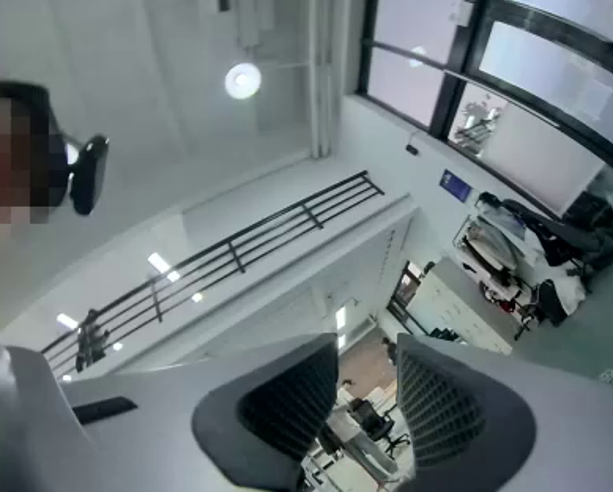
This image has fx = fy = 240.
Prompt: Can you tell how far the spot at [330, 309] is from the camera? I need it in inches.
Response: About 169 in.

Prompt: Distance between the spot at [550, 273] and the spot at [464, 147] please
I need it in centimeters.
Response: Just about 191 cm.

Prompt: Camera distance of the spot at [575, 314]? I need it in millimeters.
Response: The camera is 1277 mm from the spot at [575, 314].

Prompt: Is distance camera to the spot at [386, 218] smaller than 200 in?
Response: yes

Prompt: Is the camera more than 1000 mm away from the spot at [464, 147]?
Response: yes

